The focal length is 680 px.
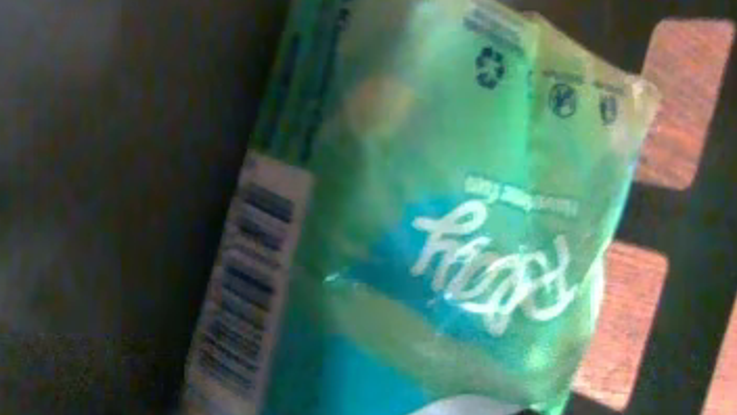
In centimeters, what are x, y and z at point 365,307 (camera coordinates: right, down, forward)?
(0.0, 1.1, 7.6)

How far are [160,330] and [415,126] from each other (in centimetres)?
4.8

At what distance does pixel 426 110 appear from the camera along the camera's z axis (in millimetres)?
72

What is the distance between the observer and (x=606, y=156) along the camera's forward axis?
0.082 metres

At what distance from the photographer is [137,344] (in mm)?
92

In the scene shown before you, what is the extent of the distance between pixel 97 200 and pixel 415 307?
42mm

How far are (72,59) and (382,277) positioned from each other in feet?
0.148

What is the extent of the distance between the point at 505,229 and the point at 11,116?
5.9 centimetres

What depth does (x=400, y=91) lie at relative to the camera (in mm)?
71

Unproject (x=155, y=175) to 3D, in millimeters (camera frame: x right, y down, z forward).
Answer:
(-28, -4, 89)

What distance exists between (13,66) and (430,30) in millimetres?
48

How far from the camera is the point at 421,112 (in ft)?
0.235

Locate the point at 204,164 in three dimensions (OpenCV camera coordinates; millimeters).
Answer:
(-23, -6, 92)

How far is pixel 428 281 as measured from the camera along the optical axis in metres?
0.077

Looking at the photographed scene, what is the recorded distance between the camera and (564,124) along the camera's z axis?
0.077 metres

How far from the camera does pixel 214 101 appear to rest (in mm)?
91

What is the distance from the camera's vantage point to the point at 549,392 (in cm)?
9.3
